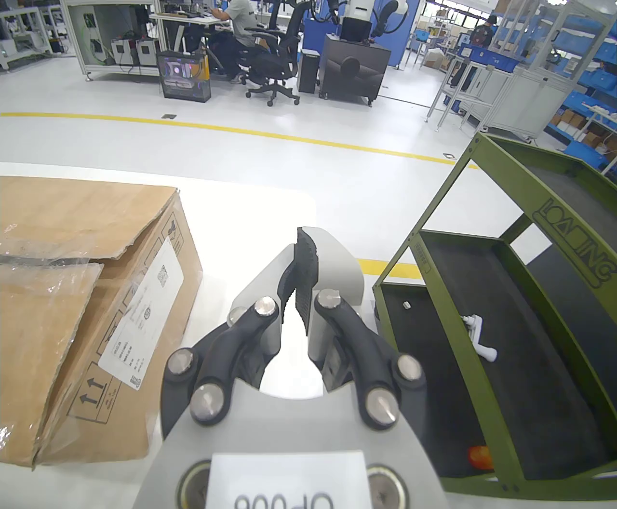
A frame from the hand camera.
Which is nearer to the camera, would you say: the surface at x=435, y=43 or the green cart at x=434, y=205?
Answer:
The green cart at x=434, y=205.
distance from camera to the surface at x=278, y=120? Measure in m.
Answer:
2.338 m.
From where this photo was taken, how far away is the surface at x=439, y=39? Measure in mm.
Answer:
4794 mm.
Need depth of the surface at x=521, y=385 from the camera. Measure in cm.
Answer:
49.6 cm.
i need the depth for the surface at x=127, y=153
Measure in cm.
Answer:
161.9 cm.
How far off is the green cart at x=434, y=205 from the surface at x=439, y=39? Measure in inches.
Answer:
265.4 in.
